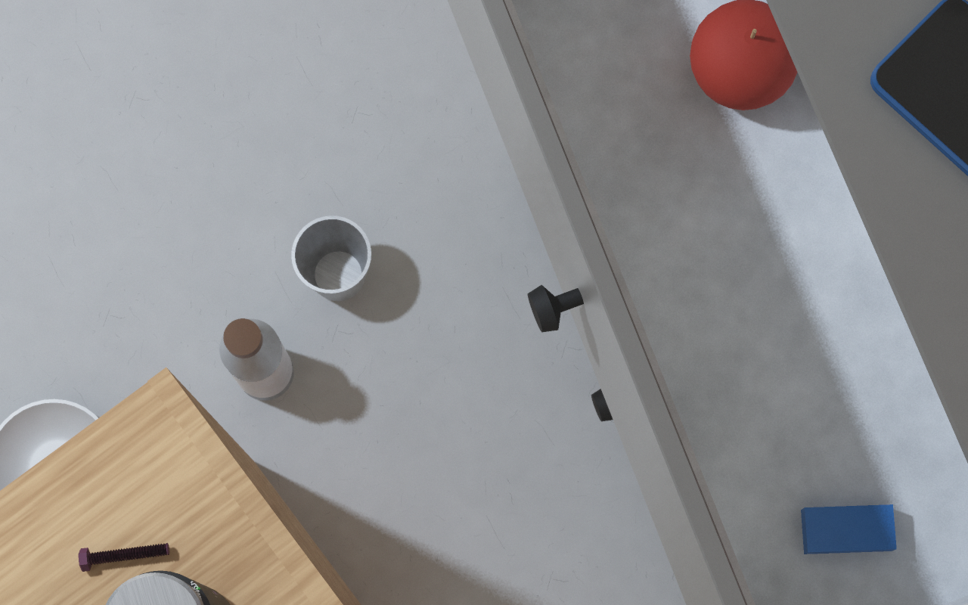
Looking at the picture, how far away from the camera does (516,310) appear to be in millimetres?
1638

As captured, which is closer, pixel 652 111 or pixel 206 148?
pixel 652 111

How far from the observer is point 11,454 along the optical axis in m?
1.602

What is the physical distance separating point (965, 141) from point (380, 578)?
76.5cm

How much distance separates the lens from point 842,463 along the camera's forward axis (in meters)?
1.114

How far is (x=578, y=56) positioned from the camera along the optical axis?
1171 mm

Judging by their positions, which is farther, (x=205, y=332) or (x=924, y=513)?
(x=205, y=332)

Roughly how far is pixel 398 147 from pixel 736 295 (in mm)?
599

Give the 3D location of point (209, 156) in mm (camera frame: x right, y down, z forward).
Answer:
(-247, -132, 1670)

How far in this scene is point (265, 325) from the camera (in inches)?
59.69

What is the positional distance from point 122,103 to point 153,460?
602 millimetres

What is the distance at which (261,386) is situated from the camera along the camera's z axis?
1556 mm

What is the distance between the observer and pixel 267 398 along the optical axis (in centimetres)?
161.1

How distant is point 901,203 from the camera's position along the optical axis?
3.235ft

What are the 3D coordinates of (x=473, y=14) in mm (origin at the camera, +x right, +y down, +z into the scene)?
(-6, -167, 1077)

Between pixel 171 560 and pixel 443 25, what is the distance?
2.312 feet
